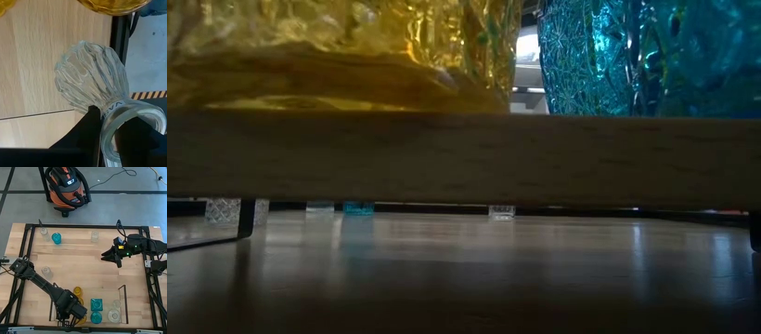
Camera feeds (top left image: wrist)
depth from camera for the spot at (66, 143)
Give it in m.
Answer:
Close to 0.063 metres.
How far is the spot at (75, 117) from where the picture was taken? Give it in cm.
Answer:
The depth is 28.4 centimetres.
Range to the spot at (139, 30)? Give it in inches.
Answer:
42.9 inches from the camera.
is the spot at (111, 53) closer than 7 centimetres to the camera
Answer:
nope
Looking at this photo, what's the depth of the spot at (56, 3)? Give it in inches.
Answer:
6.2 inches from the camera.
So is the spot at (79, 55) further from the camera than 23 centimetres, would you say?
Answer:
nope
